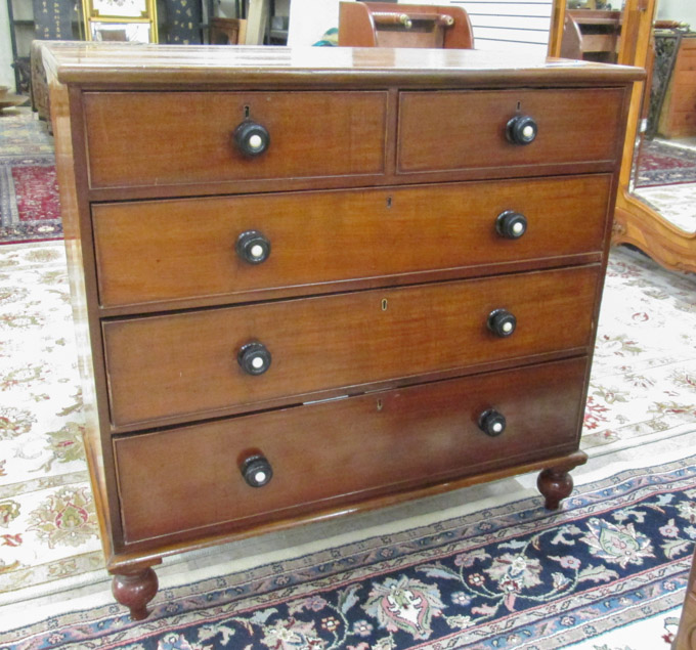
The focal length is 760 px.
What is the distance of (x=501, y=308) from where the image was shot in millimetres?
1340

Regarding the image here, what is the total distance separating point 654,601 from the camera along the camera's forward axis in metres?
1.35

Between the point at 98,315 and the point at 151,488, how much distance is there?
302mm

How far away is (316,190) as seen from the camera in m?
1.12

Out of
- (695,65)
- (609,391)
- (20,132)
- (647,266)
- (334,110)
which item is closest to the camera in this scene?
(334,110)

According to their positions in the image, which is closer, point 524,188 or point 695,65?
point 524,188

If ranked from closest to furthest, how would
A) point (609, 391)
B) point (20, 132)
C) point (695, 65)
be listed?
point (609, 391) < point (695, 65) < point (20, 132)

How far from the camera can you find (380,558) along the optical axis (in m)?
1.45

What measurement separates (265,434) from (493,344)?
44cm

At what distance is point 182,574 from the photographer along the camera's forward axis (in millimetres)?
1397

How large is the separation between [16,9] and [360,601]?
22.5 ft

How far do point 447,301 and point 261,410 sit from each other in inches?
14.2

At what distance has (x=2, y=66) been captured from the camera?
6.72m

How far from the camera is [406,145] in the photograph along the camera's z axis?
3.78ft

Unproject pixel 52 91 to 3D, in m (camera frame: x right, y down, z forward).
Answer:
(-0.43, -0.34, 1.11)

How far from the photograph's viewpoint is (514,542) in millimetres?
1504

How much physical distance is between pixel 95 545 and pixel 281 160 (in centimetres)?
86

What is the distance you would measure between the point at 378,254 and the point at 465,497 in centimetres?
68

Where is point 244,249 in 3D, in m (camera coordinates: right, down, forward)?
(-0.15, -0.11, 1.09)

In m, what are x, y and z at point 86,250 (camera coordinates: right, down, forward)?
(-0.35, -0.10, 1.01)

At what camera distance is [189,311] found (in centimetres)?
112

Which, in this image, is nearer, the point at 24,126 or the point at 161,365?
the point at 161,365

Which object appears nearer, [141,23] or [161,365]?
[161,365]
